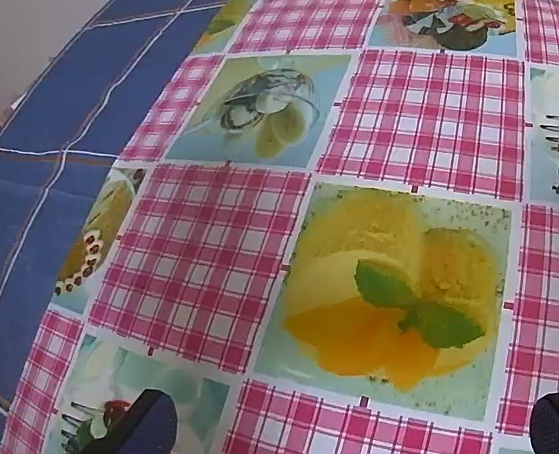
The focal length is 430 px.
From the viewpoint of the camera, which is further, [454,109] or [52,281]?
[52,281]

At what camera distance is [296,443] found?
0.18m

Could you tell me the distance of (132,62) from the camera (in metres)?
0.43

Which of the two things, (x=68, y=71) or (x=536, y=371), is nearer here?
(x=536, y=371)

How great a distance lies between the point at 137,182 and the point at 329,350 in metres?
0.19

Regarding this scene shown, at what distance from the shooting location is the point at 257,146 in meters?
0.29

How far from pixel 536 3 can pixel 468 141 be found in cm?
19.7

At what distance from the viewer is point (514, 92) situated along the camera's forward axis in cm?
24.9

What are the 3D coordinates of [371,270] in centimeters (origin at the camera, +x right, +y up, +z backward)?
(4.8, -2.2, -21.7)

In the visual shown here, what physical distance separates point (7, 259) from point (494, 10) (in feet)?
1.55

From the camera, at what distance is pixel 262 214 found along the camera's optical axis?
257 millimetres

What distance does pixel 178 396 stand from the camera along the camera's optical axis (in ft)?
0.70

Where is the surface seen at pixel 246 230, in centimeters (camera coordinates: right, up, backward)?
(-1.9, -0.2, -25.4)

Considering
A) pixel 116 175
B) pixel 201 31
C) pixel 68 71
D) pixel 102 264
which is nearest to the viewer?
pixel 102 264

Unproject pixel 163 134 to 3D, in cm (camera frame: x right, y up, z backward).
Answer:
(-9.5, 7.5, -33.1)

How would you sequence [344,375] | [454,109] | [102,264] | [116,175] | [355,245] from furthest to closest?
[116,175] → [102,264] → [454,109] → [355,245] → [344,375]

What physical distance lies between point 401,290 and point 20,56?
112.5 cm

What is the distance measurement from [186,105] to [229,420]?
9.84 inches

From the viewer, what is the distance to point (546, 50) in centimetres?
25.8

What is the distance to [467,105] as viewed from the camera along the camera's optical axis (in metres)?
0.26

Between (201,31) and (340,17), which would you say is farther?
(201,31)

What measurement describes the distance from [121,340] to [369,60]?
0.26 meters

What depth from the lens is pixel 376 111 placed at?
10.81 inches
